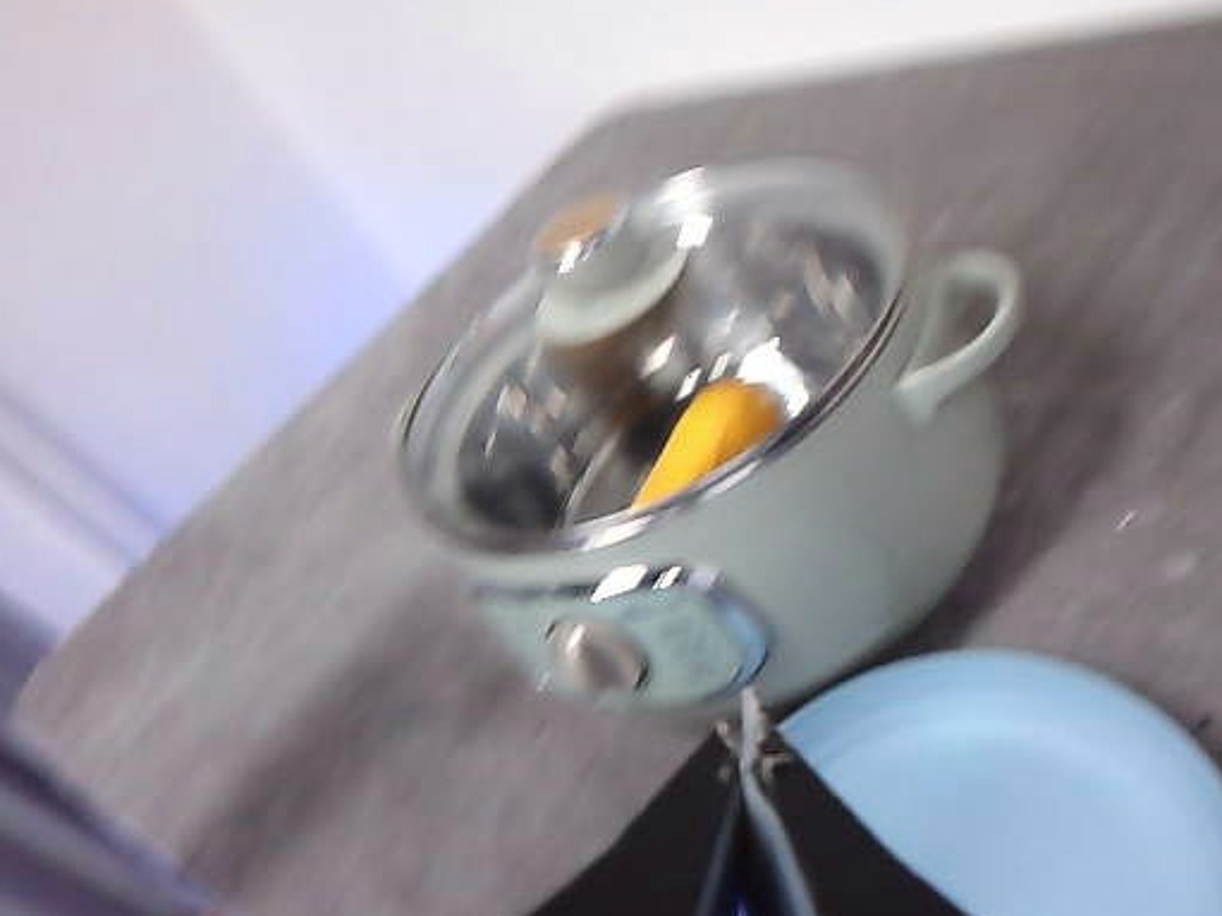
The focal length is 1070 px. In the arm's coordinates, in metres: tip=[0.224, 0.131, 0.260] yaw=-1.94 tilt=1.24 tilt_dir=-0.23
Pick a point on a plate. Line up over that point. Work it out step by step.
Plate: pixel (1012, 811)
Going straight down, the gripper lands: below the image
Gap right in the image ≈ 0.008 m
Gap up in the image ≈ 0.141 m
Image right, in the arm's axes = (cos(yaw), sin(yaw)) = (cos(-1.94), sin(-1.94)) = (-0.361, -0.933)
Image up, in the arm's axes = (-sin(yaw), cos(yaw)) = (0.933, -0.361)
Move = gap right × image right + gap up × image up = 0.008 × (-0.361, -0.933) + 0.141 × (0.933, -0.361) = (0.129, -0.058) m
Goal = tip + move = (0.224, 0.131) + (0.129, -0.058) = (0.353, 0.073) m
Distance to move = √(0.129² + (-0.058)²) = 0.141 m
Lined up before the move (within 0.02 m)? 0.141 ≥ 0.02, so no
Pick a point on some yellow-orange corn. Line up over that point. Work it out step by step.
Yellow-orange corn: pixel (704, 434)
Going straight down, the gripper lands: below the image
Gap right in the image ≈ -0.083 m
Gap up in the image ≈ 0.309 m
Image right, in the arm's axes = (cos(yaw), sin(yaw)) = (cos(-1.94), sin(-1.94)) = (-0.361, -0.933)
Image up, in the arm's axes = (-sin(yaw), cos(yaw)) = (0.933, -0.361)
Move = gap right × image right + gap up × image up = -0.083 × (-0.361, -0.933) + 0.309 × (0.933, -0.361) = (0.318, -0.034) m
Goal = tip + move = (0.224, 0.131) + (0.318, -0.034) = (0.542, 0.097) m
Distance to move = √(0.318² + (-0.034)²) = 0.320 m
Lined up before the move (within 0.02 m)? 0.320 ≥ 0.02, so no
